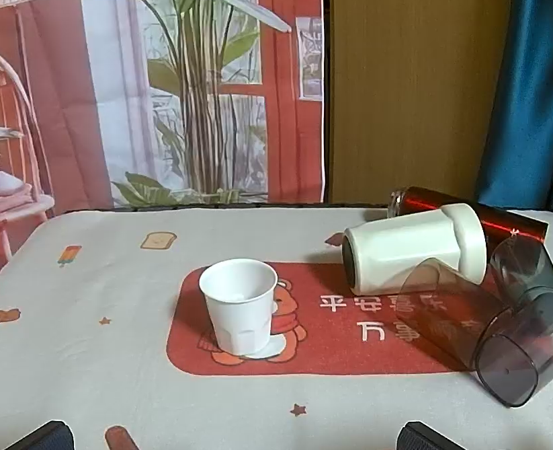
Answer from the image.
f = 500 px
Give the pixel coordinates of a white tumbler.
column 416, row 248
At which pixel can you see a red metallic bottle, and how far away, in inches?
column 507, row 223, 21 inches
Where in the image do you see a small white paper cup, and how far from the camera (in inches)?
column 239, row 305, 15 inches
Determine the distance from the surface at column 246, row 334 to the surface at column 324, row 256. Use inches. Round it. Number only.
7
